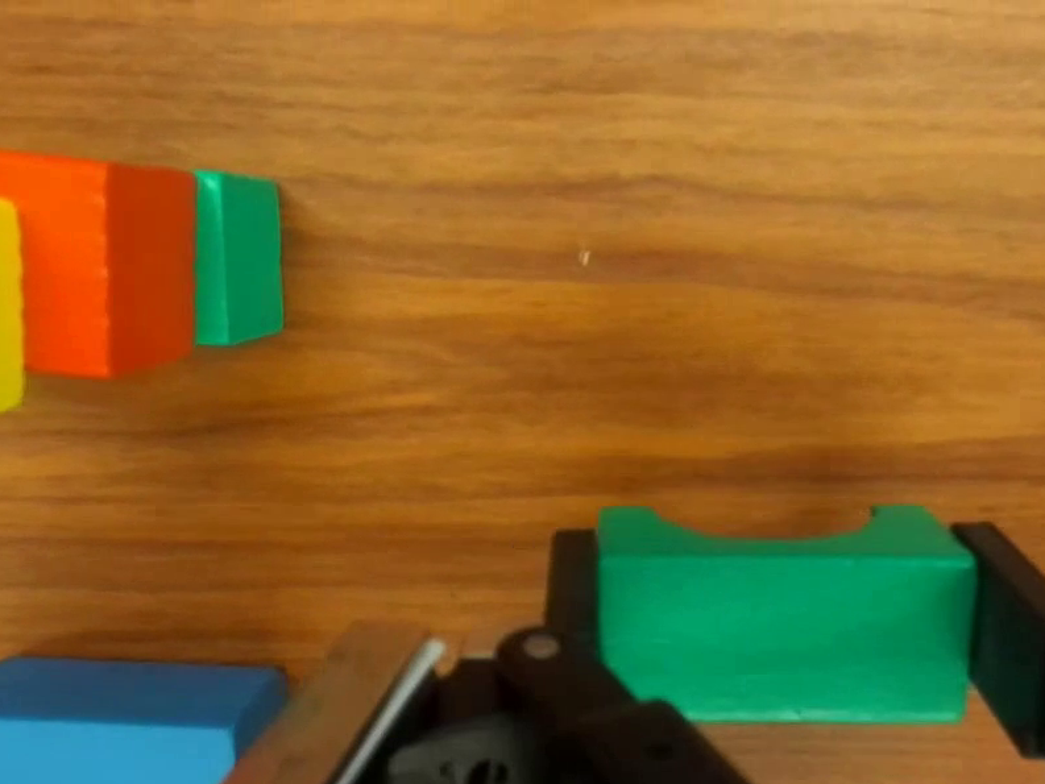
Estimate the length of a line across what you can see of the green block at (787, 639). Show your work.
Real span ≈ 3.0 cm
Endpoints: (787, 540), (787, 721)
Apparent span = 721 - 540 = 181 px
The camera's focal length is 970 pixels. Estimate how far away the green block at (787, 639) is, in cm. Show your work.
Distance from the camera = focal length × real span / apparent span = 970 × 3.0 / 181 = 16.1 cm
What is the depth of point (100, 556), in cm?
21.5
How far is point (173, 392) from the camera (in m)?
0.207
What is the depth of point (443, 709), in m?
0.117
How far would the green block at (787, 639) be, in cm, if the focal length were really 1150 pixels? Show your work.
Distance from the camera = focal length × real span / apparent span = 1150 × 3.0 / 181 = 19.1 cm
